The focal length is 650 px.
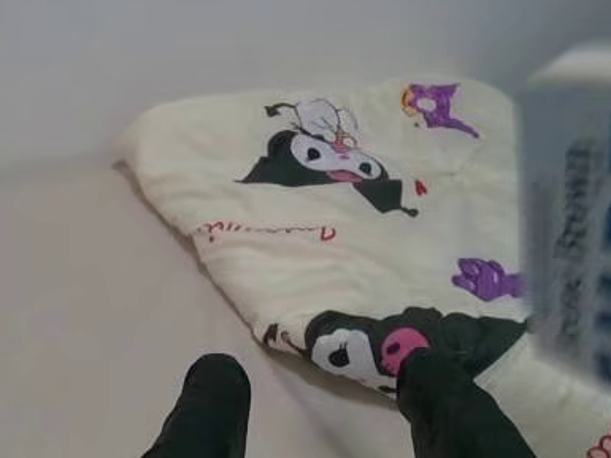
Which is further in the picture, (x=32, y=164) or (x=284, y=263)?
(x=32, y=164)

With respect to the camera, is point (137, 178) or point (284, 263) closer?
point (284, 263)

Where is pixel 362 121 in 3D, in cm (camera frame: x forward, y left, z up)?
(89.3, -7.6, 14.4)

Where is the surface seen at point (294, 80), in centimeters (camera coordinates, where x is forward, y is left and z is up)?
(92.2, 1.6, 20.6)

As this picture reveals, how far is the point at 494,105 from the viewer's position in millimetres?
980

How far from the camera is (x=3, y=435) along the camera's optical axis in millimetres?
491

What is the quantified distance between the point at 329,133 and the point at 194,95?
0.602ft

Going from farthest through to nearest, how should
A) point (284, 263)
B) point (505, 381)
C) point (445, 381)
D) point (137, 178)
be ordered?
1. point (137, 178)
2. point (284, 263)
3. point (505, 381)
4. point (445, 381)

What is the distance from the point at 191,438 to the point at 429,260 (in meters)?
0.606

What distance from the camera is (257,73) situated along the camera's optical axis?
35.13 inches

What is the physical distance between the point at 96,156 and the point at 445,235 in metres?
0.453

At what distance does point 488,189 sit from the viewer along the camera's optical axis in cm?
82.7

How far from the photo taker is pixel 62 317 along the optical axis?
604mm

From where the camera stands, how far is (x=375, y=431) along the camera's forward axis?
1.779ft

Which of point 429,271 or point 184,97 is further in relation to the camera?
point 184,97

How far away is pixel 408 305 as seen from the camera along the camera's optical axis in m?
0.566

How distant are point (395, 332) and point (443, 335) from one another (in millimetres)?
37

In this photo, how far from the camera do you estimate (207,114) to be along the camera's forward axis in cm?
82.4

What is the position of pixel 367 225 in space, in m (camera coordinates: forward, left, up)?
(0.703, -0.066, 0.002)

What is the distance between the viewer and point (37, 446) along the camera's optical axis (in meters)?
0.486

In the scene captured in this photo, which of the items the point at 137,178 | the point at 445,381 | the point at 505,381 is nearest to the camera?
the point at 445,381

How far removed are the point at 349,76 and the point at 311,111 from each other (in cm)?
12.2

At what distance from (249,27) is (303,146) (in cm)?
17.3
